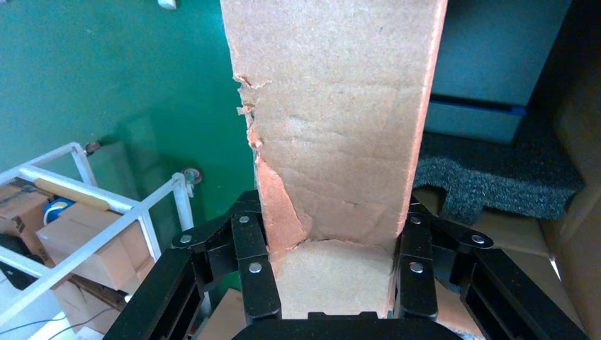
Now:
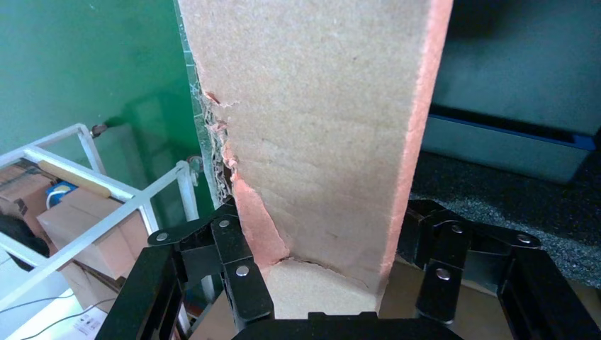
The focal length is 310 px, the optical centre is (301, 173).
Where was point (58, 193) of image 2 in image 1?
[55, 208]
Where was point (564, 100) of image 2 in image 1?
[502, 80]
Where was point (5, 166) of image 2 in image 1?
[1, 186]
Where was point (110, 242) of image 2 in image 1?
[111, 252]
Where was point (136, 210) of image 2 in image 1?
[135, 220]
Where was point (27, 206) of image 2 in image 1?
[25, 223]
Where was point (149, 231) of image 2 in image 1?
[147, 242]
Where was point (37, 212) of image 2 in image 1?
[34, 228]
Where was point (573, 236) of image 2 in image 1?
[512, 177]
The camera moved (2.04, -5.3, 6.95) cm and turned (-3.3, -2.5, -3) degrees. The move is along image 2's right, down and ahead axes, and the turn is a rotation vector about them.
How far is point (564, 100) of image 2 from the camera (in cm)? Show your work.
Same point in image 1: (502, 80)
Lens distortion: small
With the camera's turn undone = (502, 80) rotated by (3.3, 2.5, 3) degrees = (531, 69)
Shift in x = 531 - 564 = -33 px
Pixels from centre = 531 - 301 = 230 px
Depth = (focal length * move right - pixels from centre * move ahead) / shift = (310 * 2.04 - 230 * 6.95) / (-33) = (632.4 - 1598.5) / (-33) = -966.1 / (-33) = 29.3 cm
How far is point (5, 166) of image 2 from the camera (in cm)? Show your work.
Same point in image 1: (1, 186)
Lens distortion: small
With the camera's turn undone = (1, 186) rotated by (3.3, 2.5, 3) degrees = (26, 153)
Shift in x = 26 - 5 = 21 px
Pixels from centre = 26 - 301 = -275 px
Depth = (focal length * move right - pixels from centre * move ahead) / shift = (310 * 2.04 - (-275) * 6.95) / 21 = (632.4 - (-1911.25)) / 21 = 2543.65 / 21 = 121.1 cm
